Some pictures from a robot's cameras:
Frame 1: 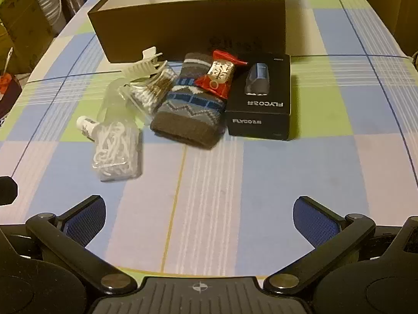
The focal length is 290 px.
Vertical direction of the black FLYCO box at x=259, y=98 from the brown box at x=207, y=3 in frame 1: down
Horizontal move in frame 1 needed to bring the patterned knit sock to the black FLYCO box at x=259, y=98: right.
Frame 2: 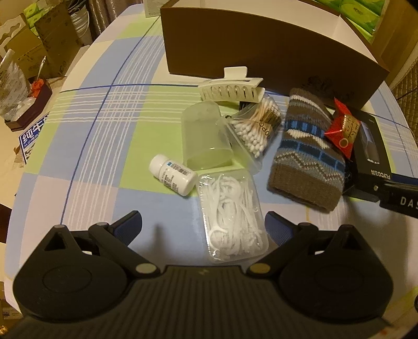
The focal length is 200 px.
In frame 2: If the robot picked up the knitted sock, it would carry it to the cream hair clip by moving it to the left in the frame.
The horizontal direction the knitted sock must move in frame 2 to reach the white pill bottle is left.
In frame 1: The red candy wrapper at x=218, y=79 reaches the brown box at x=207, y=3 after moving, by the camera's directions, 1 centimeter left, 12 centimeters up and 3 centimeters forward.
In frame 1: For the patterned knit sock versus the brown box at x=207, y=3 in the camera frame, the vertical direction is down.
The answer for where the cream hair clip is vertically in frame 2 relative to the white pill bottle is up.
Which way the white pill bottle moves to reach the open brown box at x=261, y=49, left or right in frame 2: right.
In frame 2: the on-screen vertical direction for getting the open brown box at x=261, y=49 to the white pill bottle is down
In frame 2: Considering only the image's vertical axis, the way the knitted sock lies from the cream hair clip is down.
